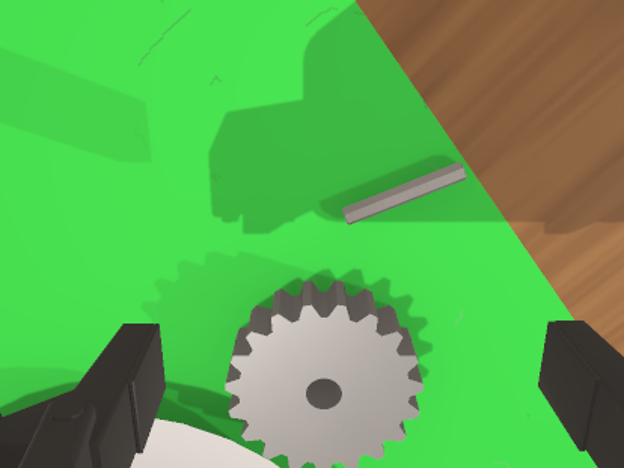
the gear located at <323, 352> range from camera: 0.173 m.
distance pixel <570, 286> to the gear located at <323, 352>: 0.075 m.
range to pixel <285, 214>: 0.179 m.
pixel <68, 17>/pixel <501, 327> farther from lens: Pixel <501, 327>.
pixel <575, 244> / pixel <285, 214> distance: 0.082 m.
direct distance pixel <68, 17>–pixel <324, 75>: 0.066 m.
